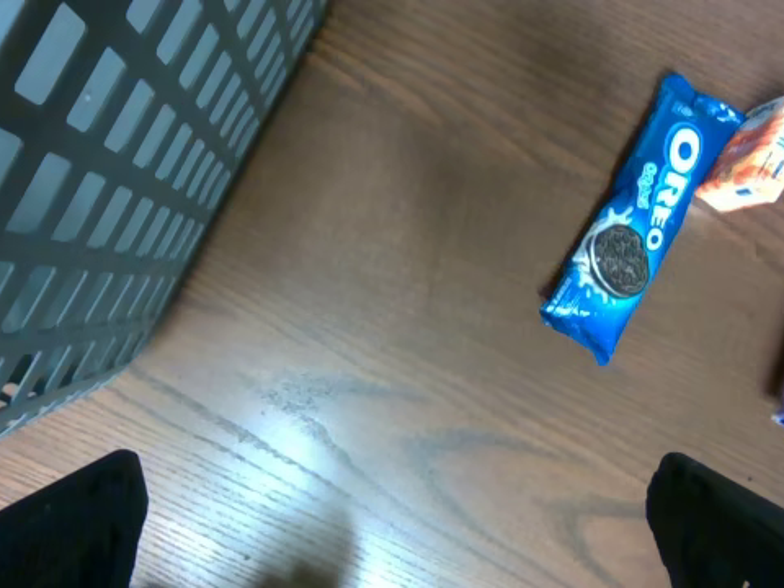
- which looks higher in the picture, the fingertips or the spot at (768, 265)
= the spot at (768, 265)
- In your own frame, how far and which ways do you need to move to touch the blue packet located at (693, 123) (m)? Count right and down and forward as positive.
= 0.202, -0.020, 0.299
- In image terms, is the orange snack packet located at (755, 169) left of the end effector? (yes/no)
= no
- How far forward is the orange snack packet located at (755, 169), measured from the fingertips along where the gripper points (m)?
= 0.254
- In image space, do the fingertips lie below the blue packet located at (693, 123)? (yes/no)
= yes
